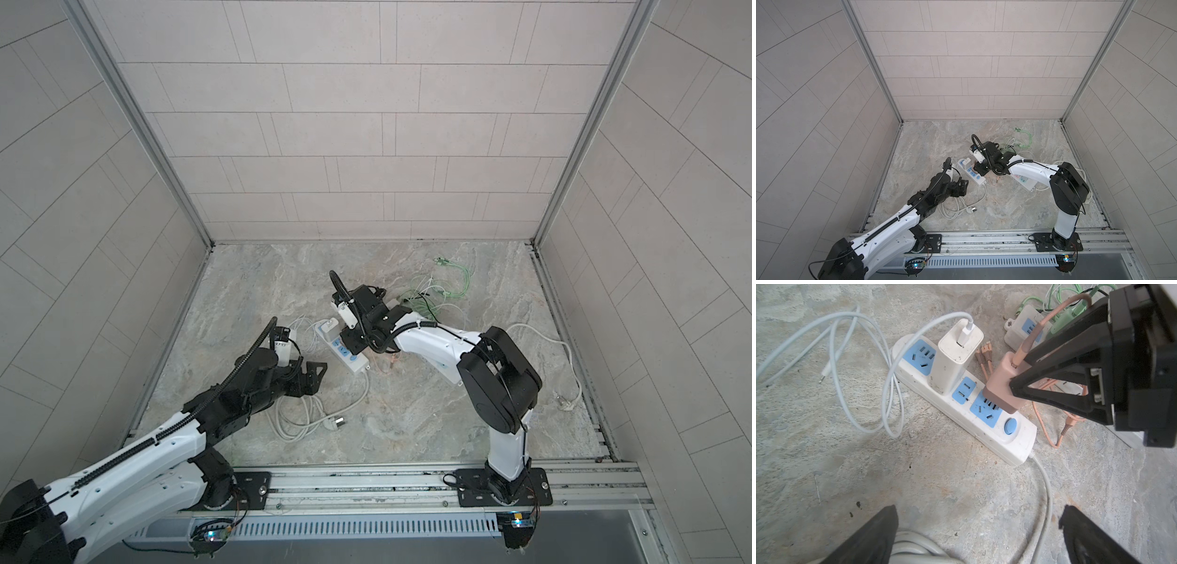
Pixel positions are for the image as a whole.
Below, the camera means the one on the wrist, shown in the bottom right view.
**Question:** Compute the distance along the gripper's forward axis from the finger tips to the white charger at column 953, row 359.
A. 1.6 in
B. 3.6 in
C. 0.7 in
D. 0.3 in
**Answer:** B.

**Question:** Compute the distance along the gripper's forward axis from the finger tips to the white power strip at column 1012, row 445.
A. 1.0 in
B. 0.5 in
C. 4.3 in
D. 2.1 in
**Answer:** C.

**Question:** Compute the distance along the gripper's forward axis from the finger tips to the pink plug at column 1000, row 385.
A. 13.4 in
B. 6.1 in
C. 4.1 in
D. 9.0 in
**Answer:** C.

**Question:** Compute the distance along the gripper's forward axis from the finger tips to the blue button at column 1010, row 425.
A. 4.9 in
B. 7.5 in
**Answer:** A.

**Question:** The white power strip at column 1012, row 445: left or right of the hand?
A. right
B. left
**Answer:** A.

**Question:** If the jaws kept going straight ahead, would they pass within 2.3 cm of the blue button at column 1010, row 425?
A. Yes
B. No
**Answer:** B.

